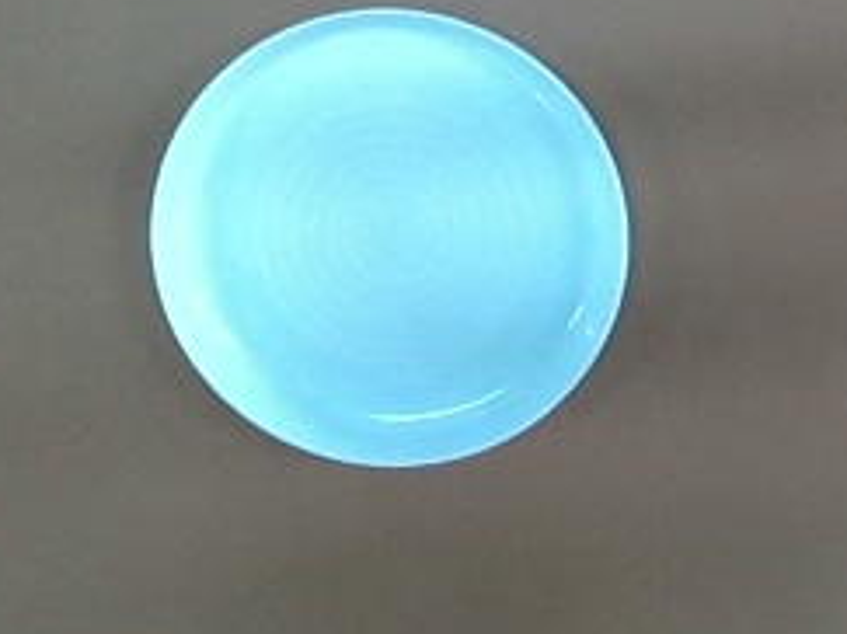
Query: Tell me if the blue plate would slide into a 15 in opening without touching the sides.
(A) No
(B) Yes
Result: (B) Yes
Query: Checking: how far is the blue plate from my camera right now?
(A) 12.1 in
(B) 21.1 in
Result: (B) 21.1 in
